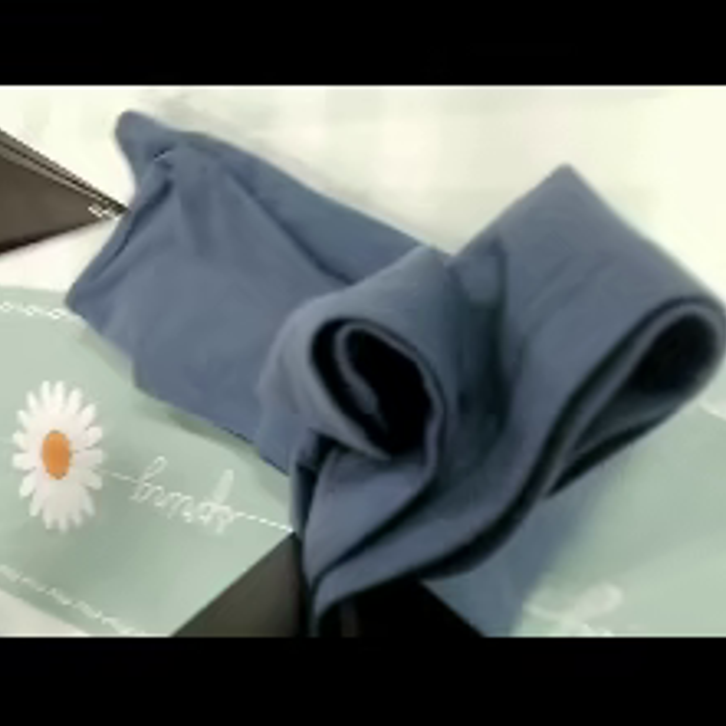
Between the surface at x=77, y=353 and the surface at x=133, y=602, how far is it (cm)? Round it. 20
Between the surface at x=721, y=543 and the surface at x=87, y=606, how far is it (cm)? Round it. 46
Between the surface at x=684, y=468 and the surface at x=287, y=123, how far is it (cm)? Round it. 31
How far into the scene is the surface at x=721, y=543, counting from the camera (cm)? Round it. 35
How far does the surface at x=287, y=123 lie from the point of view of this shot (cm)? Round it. 48
